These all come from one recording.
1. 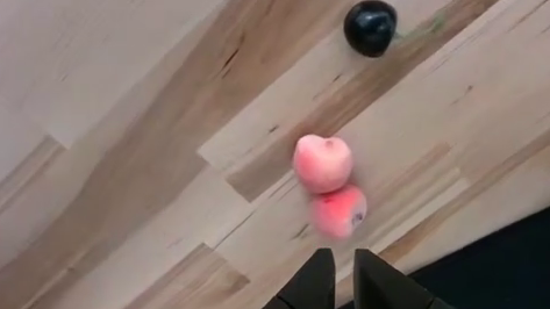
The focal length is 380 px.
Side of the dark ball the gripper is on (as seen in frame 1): left
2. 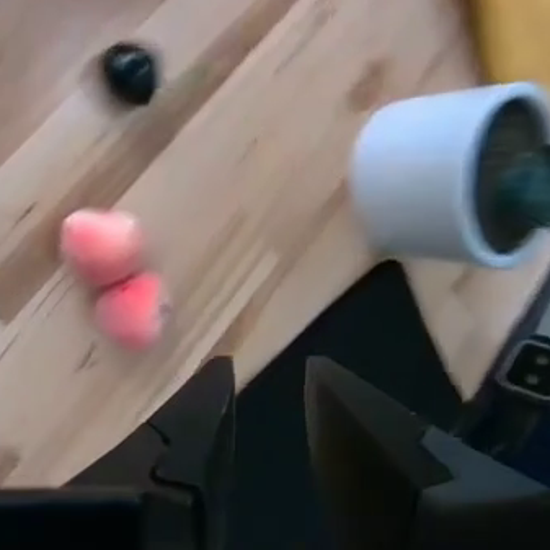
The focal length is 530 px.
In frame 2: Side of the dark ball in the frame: left.
